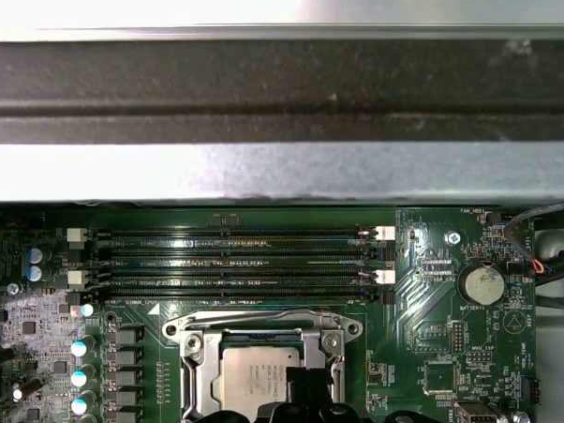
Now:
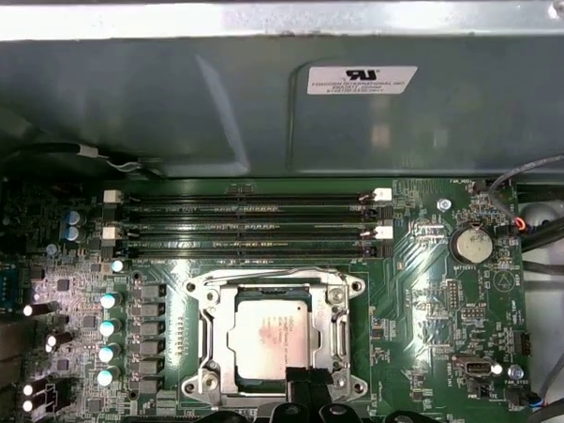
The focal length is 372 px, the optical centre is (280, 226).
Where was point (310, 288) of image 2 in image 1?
[302, 333]
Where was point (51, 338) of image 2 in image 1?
[18, 391]
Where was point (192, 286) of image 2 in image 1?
[172, 329]
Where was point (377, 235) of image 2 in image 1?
[377, 279]
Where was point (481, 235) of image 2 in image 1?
[492, 275]
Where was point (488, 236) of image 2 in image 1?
[500, 275]
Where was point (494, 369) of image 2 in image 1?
[499, 421]
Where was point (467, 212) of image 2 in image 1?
[477, 246]
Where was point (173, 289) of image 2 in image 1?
[151, 332]
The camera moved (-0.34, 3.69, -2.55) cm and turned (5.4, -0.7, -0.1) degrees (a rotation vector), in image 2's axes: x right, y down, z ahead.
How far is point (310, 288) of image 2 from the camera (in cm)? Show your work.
Match in image 1: (302, 333)
Lens distortion: small
Corrected for the turn = (302, 333) rotated by (-5.4, 0.7, 0.1) degrees = (307, 372)
Shift in y = 372 - 288 = 84 px
Pixels from centre = 372 - 226 = 146 px
Depth = (focal length × move down - pixels from centre × move ahead) / shift = (372 × 3.69 - 146 × (-2.55)) / 84 = (1372.68 - (-372.3)) / 84 = 1744.98 / 84 = 20.8 cm
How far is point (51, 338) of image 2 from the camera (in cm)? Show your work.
Match in image 1: (18, 391)
Lens distortion: small
Corrected for the turn = (18, 391) rotated by (-5.4, 0.7, 0.1) degrees = (12, 433)
Shift in y = 433 - 338 = 95 px
Pixels from centre = 433 - 226 = 207 px
Depth = (focal length × move down - pixels from centre × move ahead) / shift = (372 × 3.69 - 207 × (-2.55)) / 95 = (1372.68 - (-527.85)) / 95 = 1900.53 / 95 = 20.0 cm
